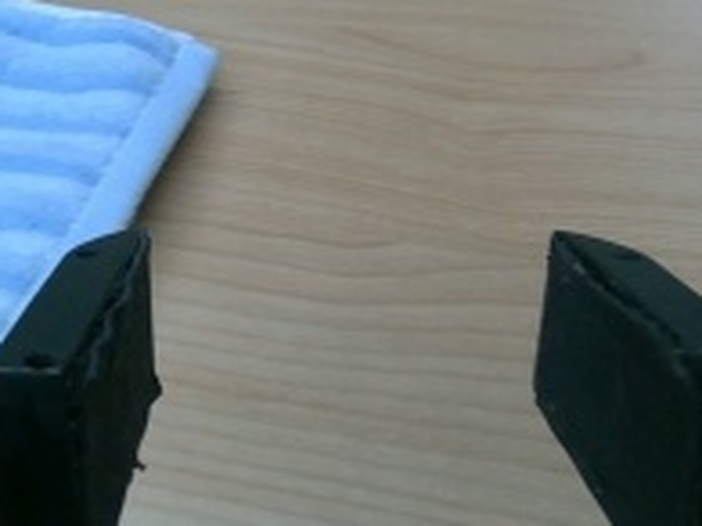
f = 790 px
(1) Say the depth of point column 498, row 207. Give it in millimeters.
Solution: 211 mm, roughly.
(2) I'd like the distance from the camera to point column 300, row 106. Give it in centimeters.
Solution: I'd say 24.1 cm.
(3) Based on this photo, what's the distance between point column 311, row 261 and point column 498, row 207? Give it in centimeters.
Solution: I get 5.2 cm.
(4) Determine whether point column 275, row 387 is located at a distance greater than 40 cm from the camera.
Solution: nope
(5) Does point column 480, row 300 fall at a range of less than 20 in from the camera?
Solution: yep
